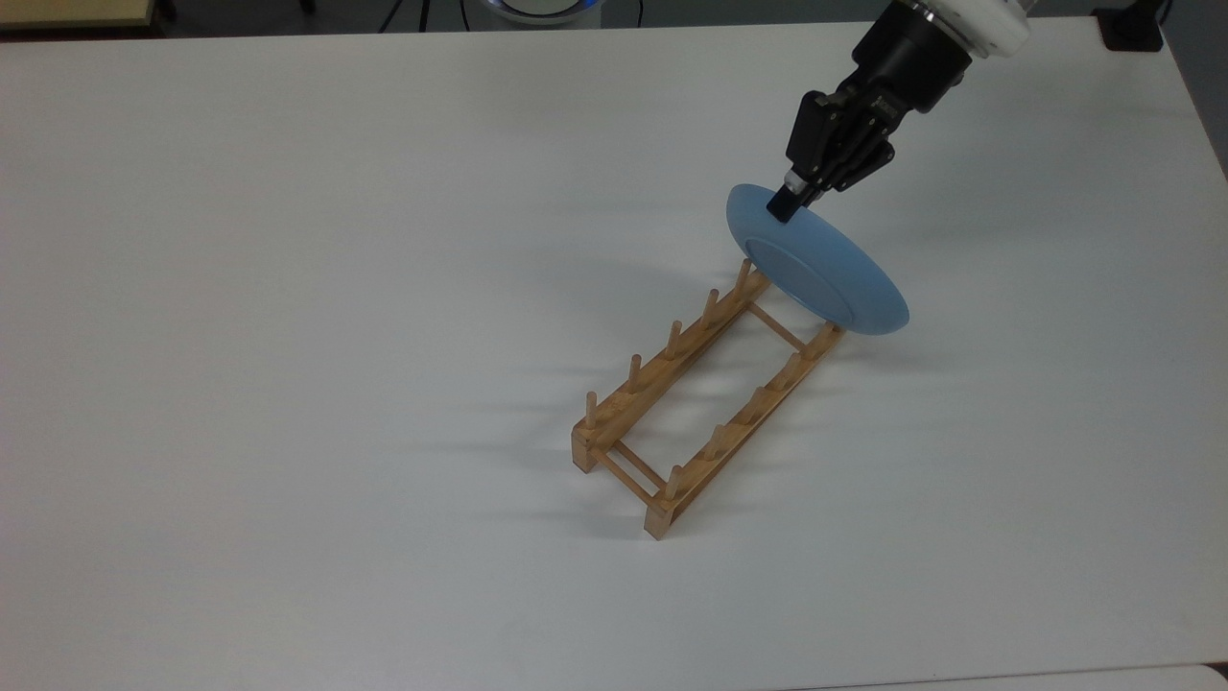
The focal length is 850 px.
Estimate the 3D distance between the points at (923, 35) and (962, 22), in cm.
2.6
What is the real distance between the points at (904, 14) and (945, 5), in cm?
3.8
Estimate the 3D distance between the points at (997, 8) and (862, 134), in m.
0.13
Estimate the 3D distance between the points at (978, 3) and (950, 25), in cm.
5.9
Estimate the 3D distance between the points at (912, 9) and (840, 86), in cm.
7.3
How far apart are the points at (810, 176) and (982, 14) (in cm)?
16.6
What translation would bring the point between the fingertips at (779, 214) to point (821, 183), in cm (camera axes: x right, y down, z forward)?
3.1, -2.2, -1.5
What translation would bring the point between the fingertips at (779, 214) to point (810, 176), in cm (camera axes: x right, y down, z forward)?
1.8, -2.5, -3.1
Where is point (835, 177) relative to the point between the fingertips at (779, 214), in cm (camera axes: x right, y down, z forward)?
4.1, -2.7, -1.7
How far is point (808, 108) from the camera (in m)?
0.63
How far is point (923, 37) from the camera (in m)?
0.61
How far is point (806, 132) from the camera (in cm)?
64.0
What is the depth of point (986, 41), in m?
0.61
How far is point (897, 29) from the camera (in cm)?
61.6
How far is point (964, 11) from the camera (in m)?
0.56
